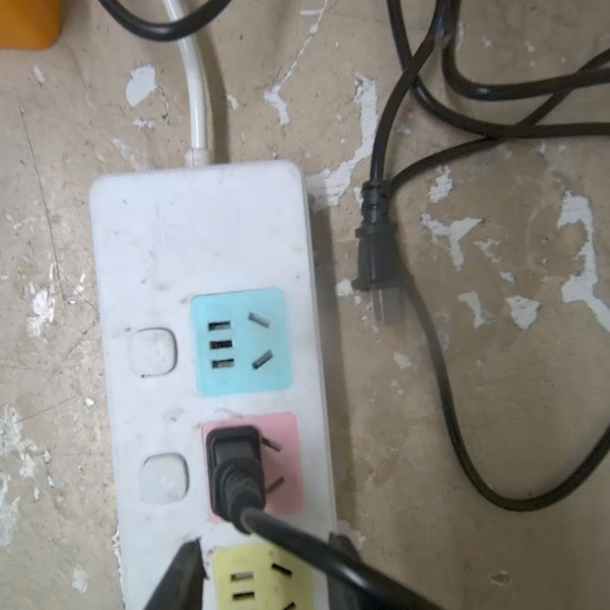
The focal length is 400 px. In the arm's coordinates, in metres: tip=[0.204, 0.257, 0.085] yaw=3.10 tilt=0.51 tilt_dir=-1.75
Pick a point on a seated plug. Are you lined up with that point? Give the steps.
Seated plug: pixel (231, 469)
Spot straight below the gripper: (254, 493)
Offset right in the picture ≈ -0.008 m
Offset up in the picture ≈ 0.015 m
Picture right, in the arm's axes = (cos(yaw), sin(yaw)) = (cos(3.10), sin(3.10)) = (-0.999, 0.042)
Picture up, in the arm's axes = (-sin(yaw), cos(yaw)) = (-0.042, -0.999)
Move = offset right * picture right + offset up * picture up = -0.008 * (-0.999, 0.042) + 0.015 * (-0.042, -0.999) = (0.007, -0.015) m
New position = tip + move = (0.204, 0.257) + (0.007, -0.015) = (0.211, 0.242) m
Distance to move = sqrt(0.007^2 + (-0.015)^2) = 0.017 m
Lined up (within 0.02 m)? 0.017 < 0.02, so yes
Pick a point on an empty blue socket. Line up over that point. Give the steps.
Empty blue socket: pixel (240, 340)
Spot straight below the gripper: (254, 493)
Offset right in the picture ≈ -0.005 m
Offset up in the picture ≈ 0.051 m
Picture right, in the arm's axes = (cos(yaw), sin(yaw)) = (cos(3.10), sin(3.10)) = (-0.999, 0.042)
Picture up, in the arm's axes = (-sin(yaw), cos(yaw)) = (-0.042, -0.999)
Move = offset right * picture right + offset up * picture up = -0.005 * (-0.999, 0.042) + 0.051 * (-0.042, -0.999) = (0.003, -0.051) m
New position = tip + move = (0.204, 0.257) + (0.003, -0.051) = (0.207, 0.206) m
Distance to move = sqrt(0.003^2 + (-0.051)^2) = 0.051 m
Lined up before the move (within 0.02 m)? 0.051 >= 0.02, so no
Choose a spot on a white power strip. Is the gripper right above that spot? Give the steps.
White power strip: pixel (200, 224)
Spot straight below the gripper: (254, 493)
Offset right in the picture ≈ -0.020 m
Offset up in the picture ≈ 0.089 m
Picture right, in the arm's axes = (cos(yaw), sin(yaw)) = (cos(3.10), sin(3.10)) = (-0.999, 0.042)
Picture up, in the arm's axes = (-sin(yaw), cos(yaw)) = (-0.042, -0.999)
Move = offset right * picture right + offset up * picture up = -0.020 * (-0.999, 0.042) + 0.089 * (-0.042, -0.999) = (0.016, -0.090) m
New position = tip + move = (0.204, 0.257) + (0.016, -0.090) = (0.220, 0.167) m
Distance to move = sqrt(0.016^2 + (-0.090)^2) = 0.091 m
Lined up (within 0.02 m)? 0.091 >= 0.02, so no
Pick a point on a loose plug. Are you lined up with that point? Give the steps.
Loose plug: pixel (377, 256)
Spot straight below the gripper: (254, 493)
Offset right in the picture ≈ 0.047 m
Offset up in the picture ≈ 0.081 m
Picture right, in the arm's axes = (cos(yaw), sin(yaw)) = (cos(3.10), sin(3.10)) = (-0.999, 0.042)
Picture up, in the arm's axes = (-sin(yaw), cos(yaw)) = (-0.042, -0.999)
Move = offset right * picture right + offset up * picture up = 0.047 * (-0.999, 0.042) + 0.081 * (-0.042, -0.999) = (-0.050, -0.079) m
New position = tip + move = (0.204, 0.257) + (-0.050, -0.079) = (0.154, 0.178) m
Distance to move = sqrt((-0.050)^2 + (-0.079)^2) = 0.093 m
Lined up (within 0.02 m)? 0.093 >= 0.02, so no
